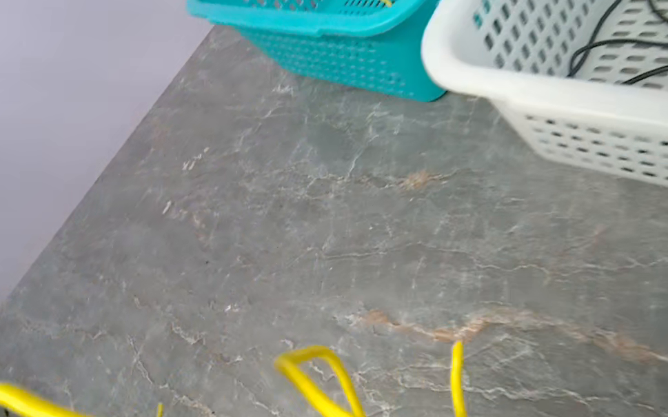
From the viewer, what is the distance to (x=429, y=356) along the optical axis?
10.36 inches

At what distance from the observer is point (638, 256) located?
23.3 cm

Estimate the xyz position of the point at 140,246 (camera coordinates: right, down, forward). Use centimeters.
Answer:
(-19.1, 3.6, 47.0)

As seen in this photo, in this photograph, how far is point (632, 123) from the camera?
0.162 meters

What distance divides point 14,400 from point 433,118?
311 mm

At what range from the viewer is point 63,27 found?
1.881 ft

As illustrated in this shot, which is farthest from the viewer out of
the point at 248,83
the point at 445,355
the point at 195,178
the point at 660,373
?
the point at 248,83

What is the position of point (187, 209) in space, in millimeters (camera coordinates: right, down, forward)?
(-140, 2, 460)

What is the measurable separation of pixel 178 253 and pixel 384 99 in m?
0.226

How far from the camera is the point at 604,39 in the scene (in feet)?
0.994

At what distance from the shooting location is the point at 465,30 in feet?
0.795

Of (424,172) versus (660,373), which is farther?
(424,172)

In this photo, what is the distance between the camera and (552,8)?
284 millimetres

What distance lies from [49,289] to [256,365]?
0.319m

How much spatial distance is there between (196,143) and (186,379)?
25.1 cm

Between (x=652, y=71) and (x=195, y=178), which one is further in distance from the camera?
(x=195, y=178)

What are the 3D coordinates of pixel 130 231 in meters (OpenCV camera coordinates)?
(-0.209, 0.024, 0.493)

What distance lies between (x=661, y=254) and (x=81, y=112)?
62.7cm

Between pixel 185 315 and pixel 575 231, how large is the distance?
0.980 feet

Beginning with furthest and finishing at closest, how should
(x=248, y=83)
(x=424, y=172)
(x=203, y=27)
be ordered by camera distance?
(x=203, y=27)
(x=248, y=83)
(x=424, y=172)

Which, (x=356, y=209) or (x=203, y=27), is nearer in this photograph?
(x=356, y=209)

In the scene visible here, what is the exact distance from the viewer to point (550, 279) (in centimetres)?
25.0

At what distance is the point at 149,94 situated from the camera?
0.658 m
